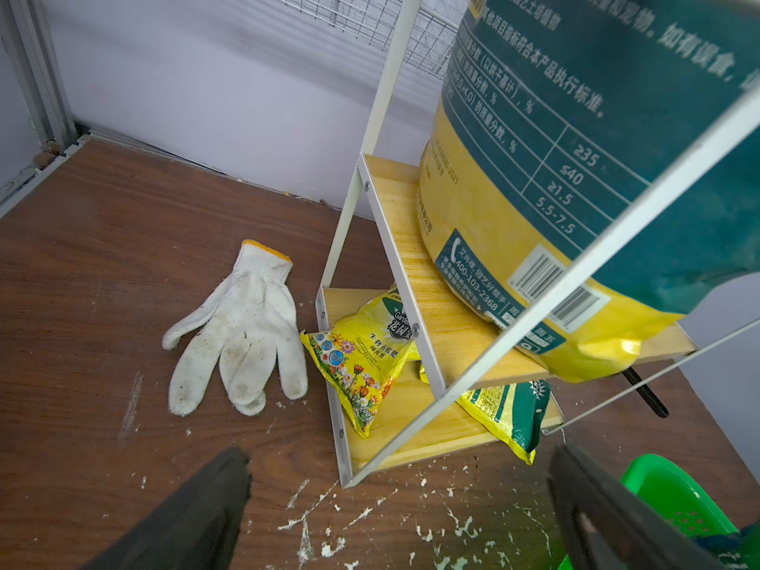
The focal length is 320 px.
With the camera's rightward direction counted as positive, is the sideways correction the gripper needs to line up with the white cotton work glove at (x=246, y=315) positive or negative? Negative.
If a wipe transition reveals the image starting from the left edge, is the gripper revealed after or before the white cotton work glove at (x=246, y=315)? After.
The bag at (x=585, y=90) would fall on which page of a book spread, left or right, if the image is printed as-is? Right.
